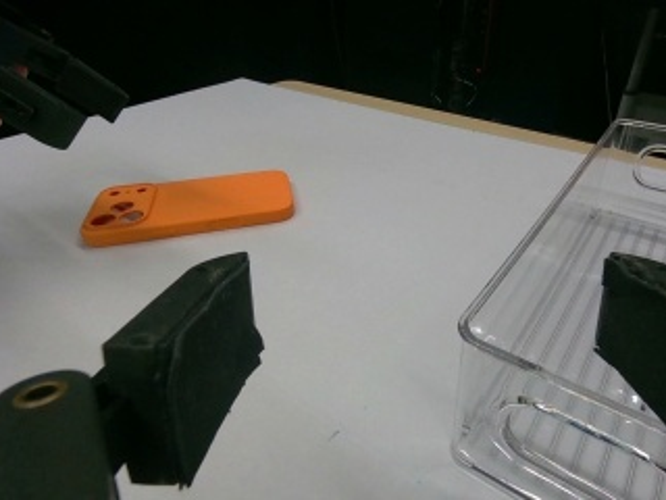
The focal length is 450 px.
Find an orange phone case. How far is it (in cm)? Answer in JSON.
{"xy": [140, 213], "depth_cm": 33.6}
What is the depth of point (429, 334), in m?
0.25
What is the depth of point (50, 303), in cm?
27.2
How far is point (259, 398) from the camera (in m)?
0.22
